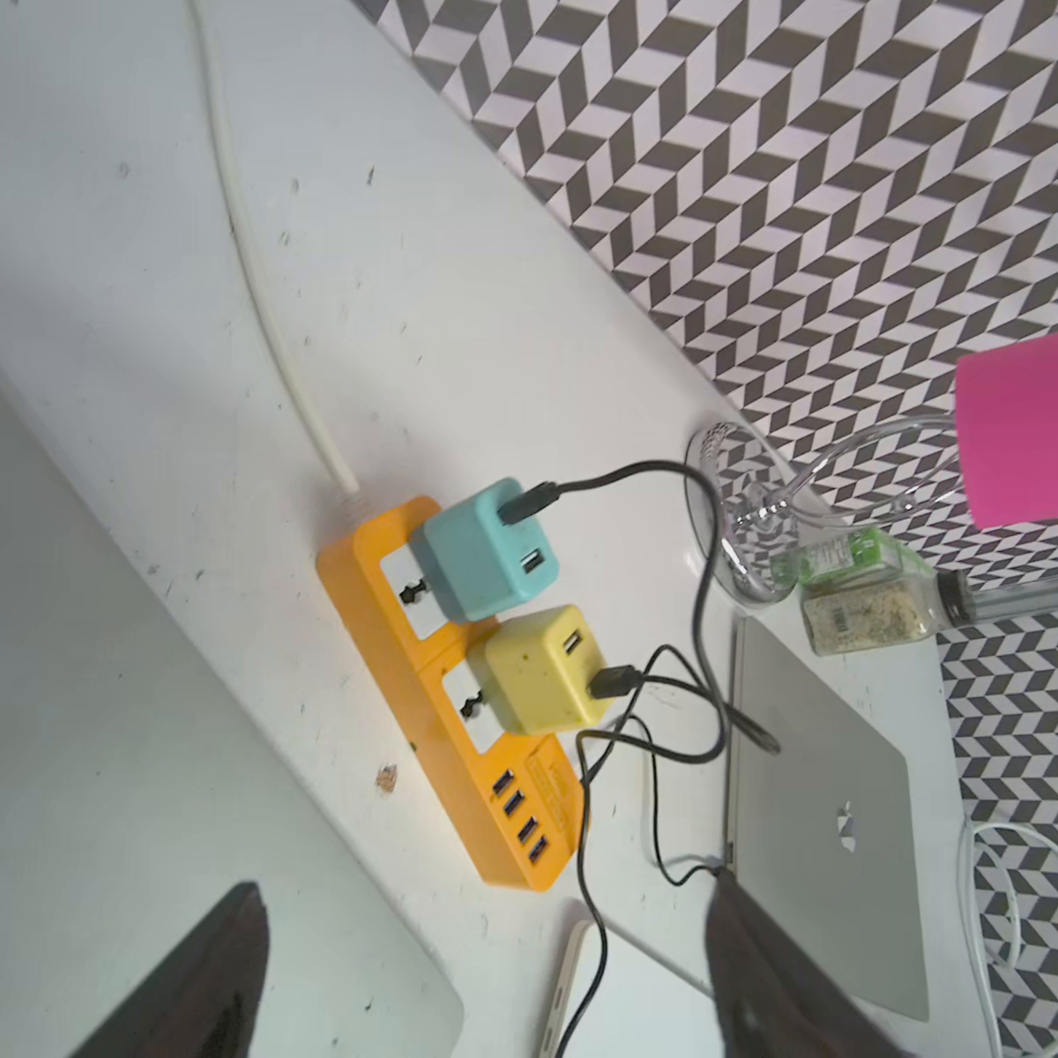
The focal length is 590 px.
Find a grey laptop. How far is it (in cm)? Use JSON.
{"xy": [816, 813], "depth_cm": 45.6}
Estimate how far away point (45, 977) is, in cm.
17.0
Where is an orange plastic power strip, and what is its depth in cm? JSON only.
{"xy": [510, 791], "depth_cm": 25.7}
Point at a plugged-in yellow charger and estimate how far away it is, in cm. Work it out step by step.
Pixel: (534, 659)
Endpoints: (481, 687), (603, 660)
Apparent size = √((603 − 481)² + (687 − 660)²) = 125 px
Actual size ≈ 5.2 cm
Depth = focal length × actual size ÷ apparent size = 590 × 5.2 ÷ 125 = 24.5 cm
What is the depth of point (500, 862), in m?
0.26
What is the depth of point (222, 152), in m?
0.29
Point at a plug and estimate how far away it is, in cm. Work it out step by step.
Pixel: (488, 560)
Endpoints: (427, 585), (540, 527)
Apparent size = √((540 − 427)² + (585 − 527)²) = 127 px
Actual size ≈ 5.3 cm
Depth = focal length × actual size ÷ apparent size = 590 × 5.3 ÷ 127 = 24.6 cm
